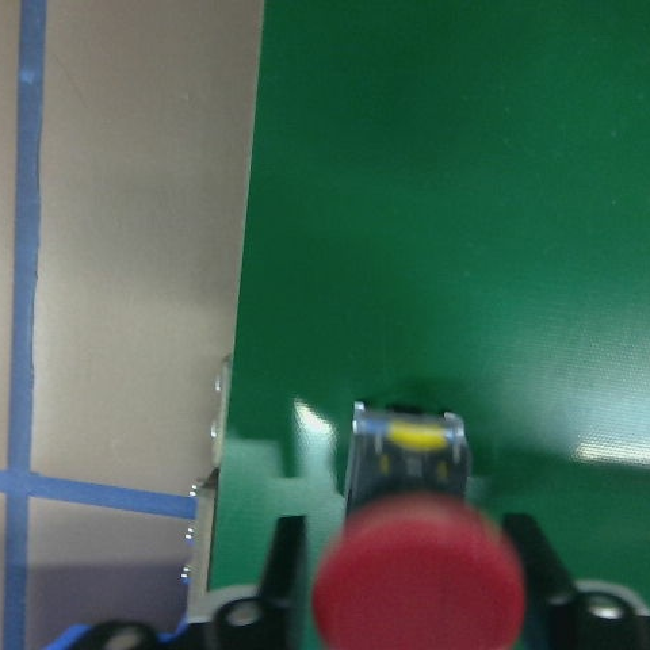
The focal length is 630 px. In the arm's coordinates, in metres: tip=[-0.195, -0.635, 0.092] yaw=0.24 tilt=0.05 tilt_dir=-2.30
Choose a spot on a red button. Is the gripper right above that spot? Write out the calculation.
Red button: at (419, 574)
Where the gripper would land: (403, 552)
Gap right in the picture ≈ 0.002 m
Gap up in the picture ≈ 0.010 m, ignoring height (the point only appears below the landing spot because of the viewpoint)
Picture right, in the arm's axes = (cos(yaw), sin(yaw)) = (cos(0.24), sin(0.24)) = (0.971, 0.238)
Picture up, in the arm's axes = (-sin(yaw), cos(yaw)) = (-0.238, 0.971)
Move = gap right * picture right + gap up * picture up = 0.002 * (0.971, 0.238) + 0.010 * (-0.238, 0.971) = (0.000, 0.010) m
Goal = tip + move = (-0.195, -0.635) + (0.000, 0.010) = (-0.195, -0.625) m
Length of the move = sqrt(0.000^2 + 0.010^2) = 0.010 m
Lined up (within 0.02 m)? 0.010 < 0.02, so yes
